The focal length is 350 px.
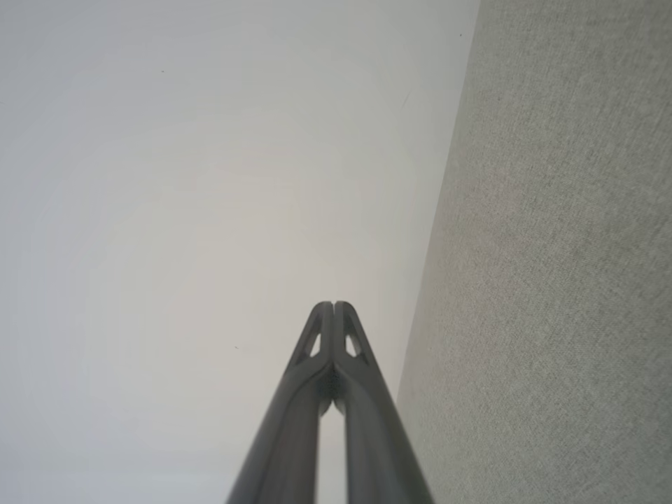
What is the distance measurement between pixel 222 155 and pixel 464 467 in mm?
507

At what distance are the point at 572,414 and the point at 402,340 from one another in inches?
23.18

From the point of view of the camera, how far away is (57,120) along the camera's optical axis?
0.500 metres

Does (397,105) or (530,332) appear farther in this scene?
(397,105)

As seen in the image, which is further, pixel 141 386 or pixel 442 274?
pixel 141 386

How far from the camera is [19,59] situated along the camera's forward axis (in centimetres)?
46.0

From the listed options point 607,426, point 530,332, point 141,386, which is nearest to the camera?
point 607,426

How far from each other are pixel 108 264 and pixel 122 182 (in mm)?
170

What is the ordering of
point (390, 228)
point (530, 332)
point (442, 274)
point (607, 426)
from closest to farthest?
point (607, 426), point (530, 332), point (442, 274), point (390, 228)

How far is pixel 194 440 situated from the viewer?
892 mm

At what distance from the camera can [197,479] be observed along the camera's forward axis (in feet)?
3.306

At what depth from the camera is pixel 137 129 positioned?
1.684 ft

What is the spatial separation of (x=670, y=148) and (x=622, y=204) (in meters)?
0.027

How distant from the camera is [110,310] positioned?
2.207ft

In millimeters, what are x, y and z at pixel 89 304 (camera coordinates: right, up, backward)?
(-485, -103, -663)

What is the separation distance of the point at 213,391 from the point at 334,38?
75.2 centimetres

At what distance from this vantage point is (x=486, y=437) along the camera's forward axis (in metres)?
0.251

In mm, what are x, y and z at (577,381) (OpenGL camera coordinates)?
(117, -63, -167)

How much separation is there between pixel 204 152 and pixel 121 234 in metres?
0.220

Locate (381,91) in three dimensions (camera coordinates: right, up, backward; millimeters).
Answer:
(67, 236, -507)

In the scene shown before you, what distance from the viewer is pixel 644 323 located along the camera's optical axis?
133 millimetres

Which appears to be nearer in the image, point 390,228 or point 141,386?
point 390,228

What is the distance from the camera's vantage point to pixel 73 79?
47.6cm
